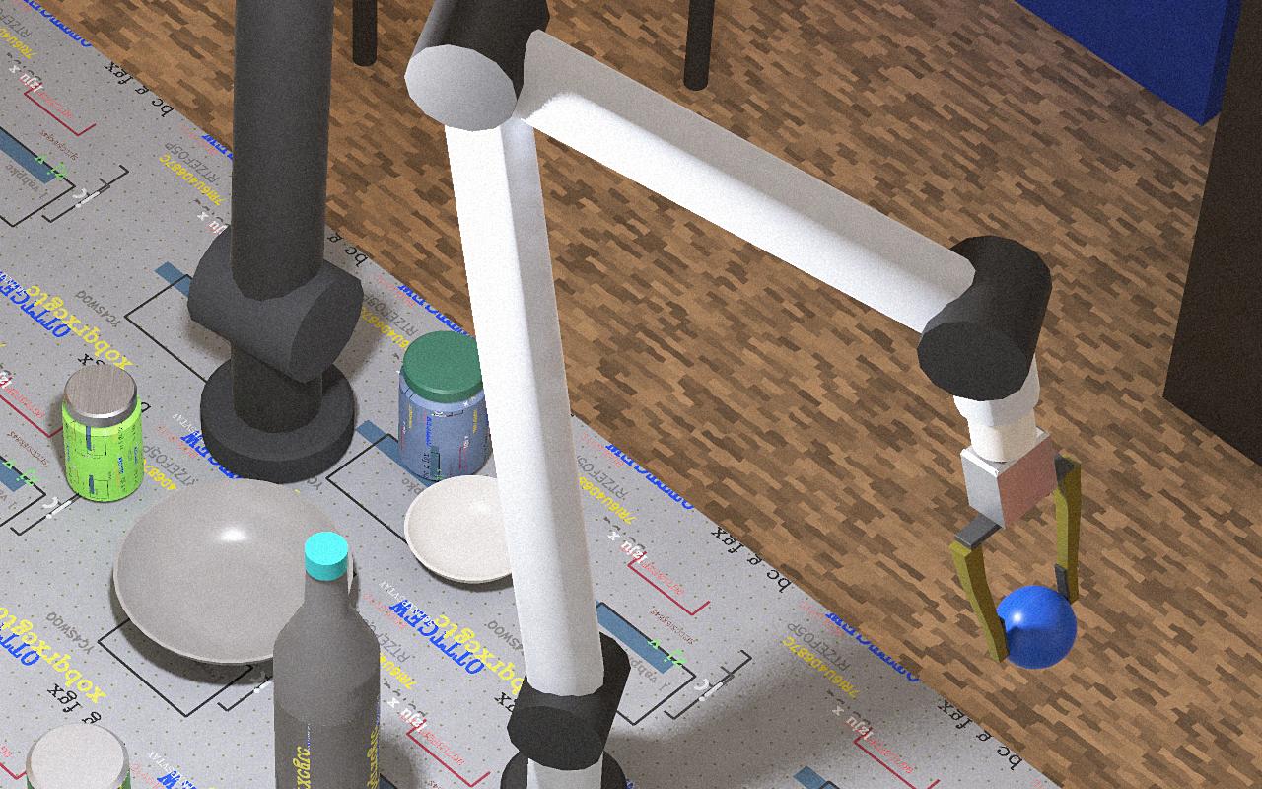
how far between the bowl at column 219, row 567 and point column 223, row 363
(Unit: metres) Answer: About 0.19 m apart.
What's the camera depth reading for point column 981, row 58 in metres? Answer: About 5.24 m.
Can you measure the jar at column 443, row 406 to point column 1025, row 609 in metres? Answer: 0.63 m or so.
